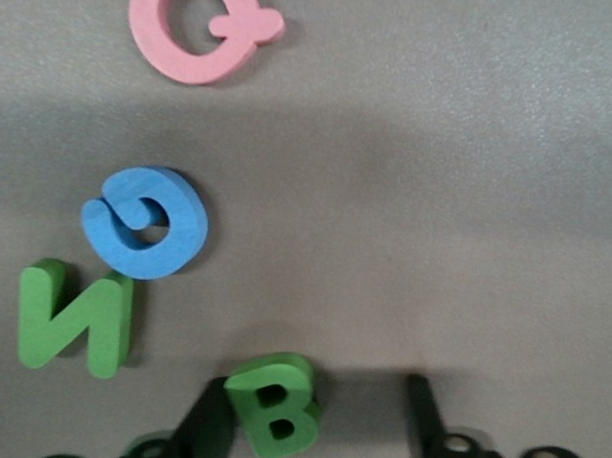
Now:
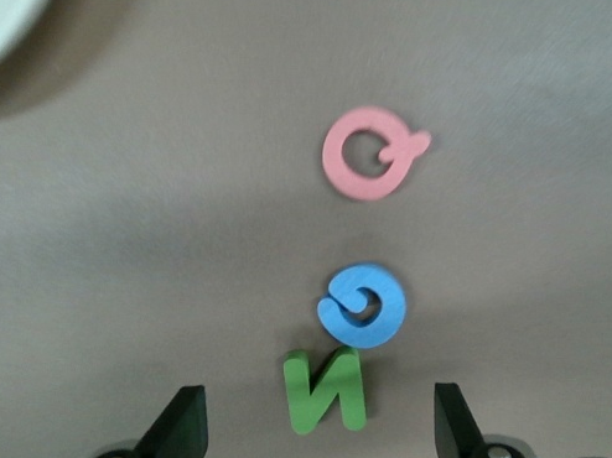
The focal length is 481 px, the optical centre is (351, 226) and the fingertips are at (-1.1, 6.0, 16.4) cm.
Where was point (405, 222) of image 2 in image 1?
[232, 128]
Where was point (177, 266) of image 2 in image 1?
out of view
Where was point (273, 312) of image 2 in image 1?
[29, 201]
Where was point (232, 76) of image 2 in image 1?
out of view
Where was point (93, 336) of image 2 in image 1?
out of view
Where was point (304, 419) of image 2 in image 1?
[36, 349]
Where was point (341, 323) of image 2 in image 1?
[109, 238]
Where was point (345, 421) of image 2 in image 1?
[90, 364]
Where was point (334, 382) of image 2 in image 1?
[85, 311]
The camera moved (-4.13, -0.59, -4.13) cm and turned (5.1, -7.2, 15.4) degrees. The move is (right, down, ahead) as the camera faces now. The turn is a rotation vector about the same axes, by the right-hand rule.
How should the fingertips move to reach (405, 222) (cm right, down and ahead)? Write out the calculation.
Same point in image 1: (232, 128)
Lens distortion: small
With the camera's turn undone = (232, 128) rotated by (-5.1, 7.2, -15.4) degrees = (280, 199)
Shift in x = 280 - 405 = -125 px
Pixels from centre = 280 - 351 = -71 px
Depth = (focal length · move right - pixels from centre · move ahead) / shift = (481 · (-4.13) - (-71) · (-4.13)) / (-125) = (-1986.53 - 293.23) / (-125) = -2279.76 / (-125) = 18.2 cm
Right of the camera = (x - centre x) · depth / focal length = (405 - 351) · 18.2 / 481 = 2.0 cm
Down from the camera = (y - centre y) · depth / focal length = (222 - 226) · 18.2 / 481 = -0.2 cm
From the fingertips = (right, down, depth) - fingertips = (2.0, -0.2, 18.2) - (-1.1, 6.0, 16.4) = (3.1, -6.2, 1.8) cm
If I closed now, would that point be between the fingertips? no
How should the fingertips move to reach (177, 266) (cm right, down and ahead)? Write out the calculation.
Same point in image 1: out of view, so can't triangulate
Depth by eye ≈ 18.7 cm
Right of the camera = (x - centre x) · depth / focal length = (177 - 351) · 18.7 / 481 = -6.8 cm
Down from the camera = (y - centre y) · depth / focal length = (266 - 226) · 18.7 / 481 = 1.6 cm
From the fingertips = (right, down, depth) - fingertips = (-6.8, 1.6, 18.7) - (-1.1, 6.0, 16.4) = (-5.7, -4.4, 2.3) cm
If I closed now, would that point be between the fingertips? no
